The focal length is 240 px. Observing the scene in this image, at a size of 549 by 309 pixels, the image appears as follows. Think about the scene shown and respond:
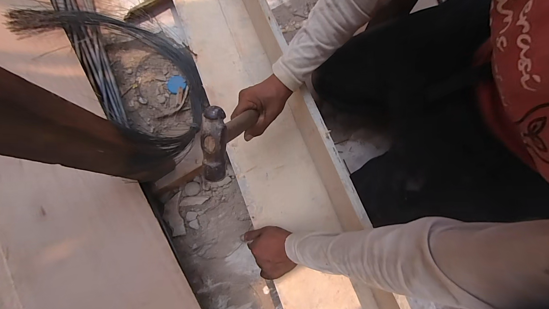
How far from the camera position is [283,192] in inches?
21.66

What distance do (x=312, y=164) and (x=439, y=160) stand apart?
242 mm

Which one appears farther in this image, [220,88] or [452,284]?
[220,88]

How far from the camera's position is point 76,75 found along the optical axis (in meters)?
0.534

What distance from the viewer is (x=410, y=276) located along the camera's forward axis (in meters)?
0.298

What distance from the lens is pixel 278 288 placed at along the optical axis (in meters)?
0.509

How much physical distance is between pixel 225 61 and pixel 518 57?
1.797 ft

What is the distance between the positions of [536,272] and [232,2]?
0.762 metres

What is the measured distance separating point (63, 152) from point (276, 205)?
1.239 ft

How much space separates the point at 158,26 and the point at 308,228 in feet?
2.319

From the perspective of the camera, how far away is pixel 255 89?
41.8cm

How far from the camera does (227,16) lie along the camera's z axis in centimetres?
65.1

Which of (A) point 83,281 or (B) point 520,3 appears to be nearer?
(B) point 520,3

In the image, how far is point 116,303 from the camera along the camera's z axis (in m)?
0.378

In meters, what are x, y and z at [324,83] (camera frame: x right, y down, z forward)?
(0.109, -0.154, 0.523)

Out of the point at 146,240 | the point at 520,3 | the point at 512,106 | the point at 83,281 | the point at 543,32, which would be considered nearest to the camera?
the point at 543,32

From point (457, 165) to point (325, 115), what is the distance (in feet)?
1.045

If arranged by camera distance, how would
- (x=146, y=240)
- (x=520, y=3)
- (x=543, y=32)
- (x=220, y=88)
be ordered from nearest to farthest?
(x=543, y=32)
(x=520, y=3)
(x=146, y=240)
(x=220, y=88)

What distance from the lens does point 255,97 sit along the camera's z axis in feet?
1.330

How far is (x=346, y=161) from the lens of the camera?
61.8 cm

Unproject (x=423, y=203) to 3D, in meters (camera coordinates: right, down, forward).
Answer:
(0.260, 0.085, 0.423)

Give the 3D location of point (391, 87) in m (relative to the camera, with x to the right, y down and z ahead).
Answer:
(0.239, -0.136, 0.492)

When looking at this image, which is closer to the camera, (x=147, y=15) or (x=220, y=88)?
(x=220, y=88)
